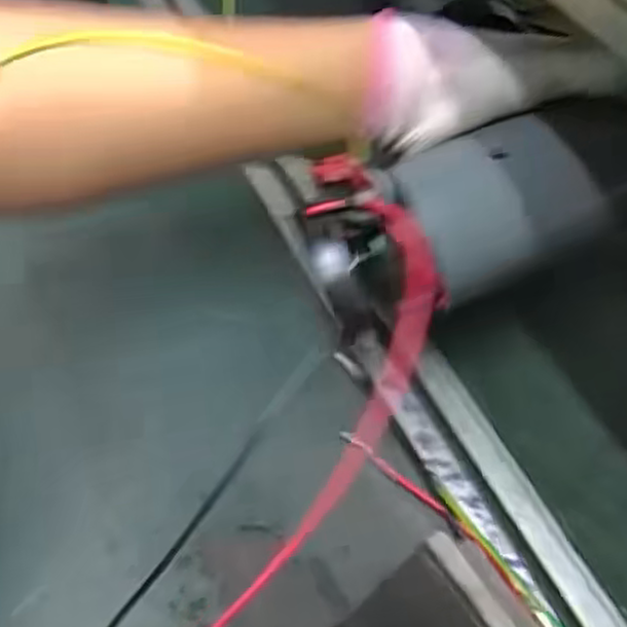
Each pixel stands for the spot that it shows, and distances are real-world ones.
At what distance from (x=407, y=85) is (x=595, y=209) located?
0.381 feet

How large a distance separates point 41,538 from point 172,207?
21.5 cm

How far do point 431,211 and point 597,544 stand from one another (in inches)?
7.48

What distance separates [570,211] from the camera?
38.2 cm

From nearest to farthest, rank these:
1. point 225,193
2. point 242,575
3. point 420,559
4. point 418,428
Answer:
1. point 420,559
2. point 242,575
3. point 418,428
4. point 225,193

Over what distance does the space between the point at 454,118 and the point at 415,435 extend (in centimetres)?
17.0

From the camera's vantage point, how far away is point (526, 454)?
1.339 ft

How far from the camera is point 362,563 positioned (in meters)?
0.374

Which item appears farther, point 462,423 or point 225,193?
point 225,193

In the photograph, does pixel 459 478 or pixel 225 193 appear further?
pixel 225 193

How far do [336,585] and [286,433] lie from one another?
88 mm

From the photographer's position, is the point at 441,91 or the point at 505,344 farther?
the point at 505,344

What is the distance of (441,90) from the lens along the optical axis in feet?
1.250

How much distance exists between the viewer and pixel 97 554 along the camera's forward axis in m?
0.390

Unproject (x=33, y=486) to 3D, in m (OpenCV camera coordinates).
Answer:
(-0.150, 0.093, 0.410)

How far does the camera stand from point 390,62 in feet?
1.232

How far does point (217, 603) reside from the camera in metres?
0.367

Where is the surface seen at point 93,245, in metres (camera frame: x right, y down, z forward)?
(-0.137, -0.043, 0.476)

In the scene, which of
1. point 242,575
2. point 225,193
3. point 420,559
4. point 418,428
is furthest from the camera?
point 225,193

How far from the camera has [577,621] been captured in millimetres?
355

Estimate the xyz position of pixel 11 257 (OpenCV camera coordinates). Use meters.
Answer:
(-0.183, -0.034, 0.465)

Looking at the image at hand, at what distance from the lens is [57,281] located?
0.464 m

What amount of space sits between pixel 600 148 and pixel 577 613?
0.763 feet
